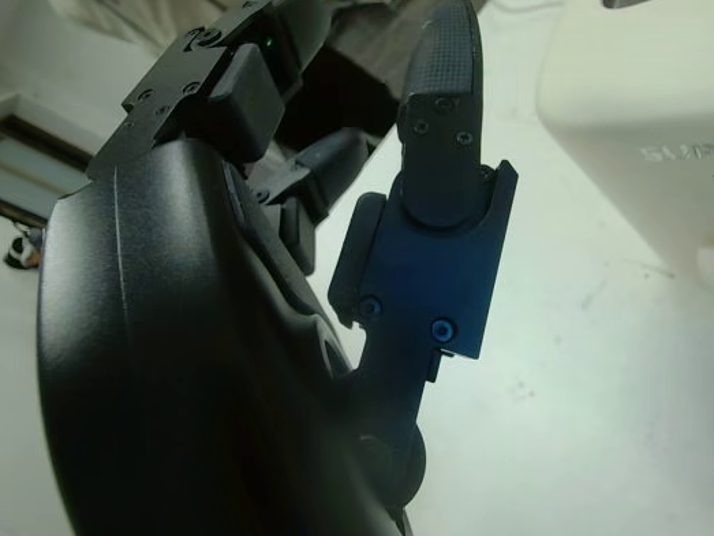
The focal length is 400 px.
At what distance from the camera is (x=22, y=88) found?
9.285ft

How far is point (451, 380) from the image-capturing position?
0.982 ft

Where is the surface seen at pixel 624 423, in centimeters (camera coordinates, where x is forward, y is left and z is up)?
(21.7, -14.0, -8.1)

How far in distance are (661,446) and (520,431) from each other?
0.233ft

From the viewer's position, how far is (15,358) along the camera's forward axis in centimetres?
158.4

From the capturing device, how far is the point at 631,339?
22.8 centimetres

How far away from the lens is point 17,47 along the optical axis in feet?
8.958

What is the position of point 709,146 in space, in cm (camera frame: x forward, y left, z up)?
(9.9, -8.8, 3.0)

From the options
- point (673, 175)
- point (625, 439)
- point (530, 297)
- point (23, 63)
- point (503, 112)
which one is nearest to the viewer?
point (673, 175)

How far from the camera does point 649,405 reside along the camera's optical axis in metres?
0.212

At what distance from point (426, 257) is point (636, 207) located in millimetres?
112

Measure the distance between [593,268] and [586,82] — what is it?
17.4 cm

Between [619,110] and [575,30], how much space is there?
1.46 inches

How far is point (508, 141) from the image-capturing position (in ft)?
1.132

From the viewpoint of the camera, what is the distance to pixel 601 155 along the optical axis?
0.399ft

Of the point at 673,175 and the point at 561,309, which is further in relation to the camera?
the point at 561,309

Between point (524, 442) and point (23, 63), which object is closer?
point (524, 442)

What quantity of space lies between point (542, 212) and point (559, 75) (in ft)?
0.624

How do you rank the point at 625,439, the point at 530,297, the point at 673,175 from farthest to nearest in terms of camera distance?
the point at 530,297 > the point at 625,439 > the point at 673,175

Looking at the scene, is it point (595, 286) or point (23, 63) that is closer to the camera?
point (595, 286)

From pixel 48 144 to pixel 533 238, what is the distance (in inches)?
147.67

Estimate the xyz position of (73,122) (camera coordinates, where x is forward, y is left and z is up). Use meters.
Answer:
(2.952, 2.127, 1.089)

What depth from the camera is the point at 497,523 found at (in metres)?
0.243
